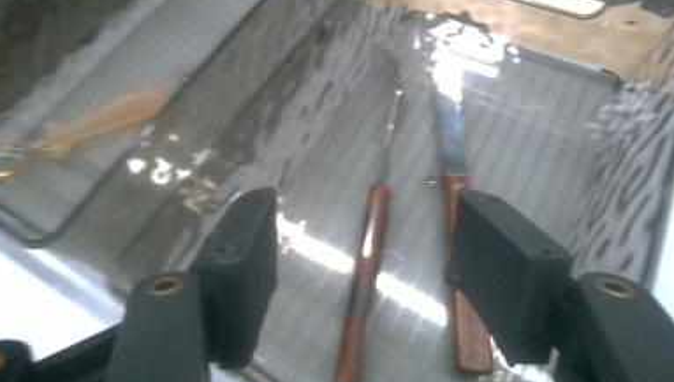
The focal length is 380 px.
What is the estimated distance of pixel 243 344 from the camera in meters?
0.072

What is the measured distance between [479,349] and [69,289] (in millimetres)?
215

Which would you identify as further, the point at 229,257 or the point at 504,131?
the point at 504,131

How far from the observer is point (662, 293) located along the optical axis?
189mm

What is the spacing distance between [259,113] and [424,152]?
9.9 cm

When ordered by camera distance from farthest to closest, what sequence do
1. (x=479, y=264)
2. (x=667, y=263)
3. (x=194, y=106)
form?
(x=667, y=263)
(x=194, y=106)
(x=479, y=264)

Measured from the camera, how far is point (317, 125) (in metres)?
0.229

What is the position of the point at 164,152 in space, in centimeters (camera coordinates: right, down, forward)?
(-7.6, -1.7, 16.6)

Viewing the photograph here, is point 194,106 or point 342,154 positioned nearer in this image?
point 194,106

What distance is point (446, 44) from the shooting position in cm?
26.7

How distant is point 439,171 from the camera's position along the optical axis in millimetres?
224

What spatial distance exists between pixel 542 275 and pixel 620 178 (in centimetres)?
13.8

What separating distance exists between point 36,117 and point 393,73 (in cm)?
24.7

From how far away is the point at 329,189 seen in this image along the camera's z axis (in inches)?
8.75

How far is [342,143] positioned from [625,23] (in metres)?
0.174

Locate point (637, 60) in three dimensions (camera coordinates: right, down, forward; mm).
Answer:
(179, -78, 229)

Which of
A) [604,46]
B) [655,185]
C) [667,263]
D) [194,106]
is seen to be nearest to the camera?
[655,185]

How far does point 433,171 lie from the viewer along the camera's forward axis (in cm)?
22.4

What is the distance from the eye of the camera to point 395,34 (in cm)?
27.3

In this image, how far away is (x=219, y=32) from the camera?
286 mm

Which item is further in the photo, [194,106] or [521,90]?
[521,90]

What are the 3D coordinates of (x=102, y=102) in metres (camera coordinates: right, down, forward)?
(-0.163, -0.061, 0.262)

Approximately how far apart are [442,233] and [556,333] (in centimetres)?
13.7
